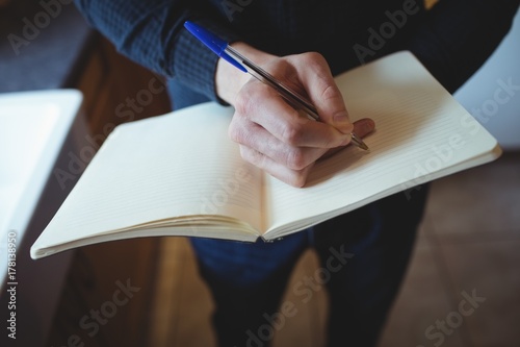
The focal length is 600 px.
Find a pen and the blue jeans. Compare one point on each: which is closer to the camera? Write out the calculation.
Pen: at (259, 73), depth ~ 36.4 cm
Blue jeans: at (342, 270), depth ~ 58.2 cm
Comparison: 36.4 < 58.2
Closer to the camera: pen
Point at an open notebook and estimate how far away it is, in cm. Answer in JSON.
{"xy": [248, 198], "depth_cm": 38.4}
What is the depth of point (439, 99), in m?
0.396
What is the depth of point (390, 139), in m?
0.386
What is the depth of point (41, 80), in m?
0.611
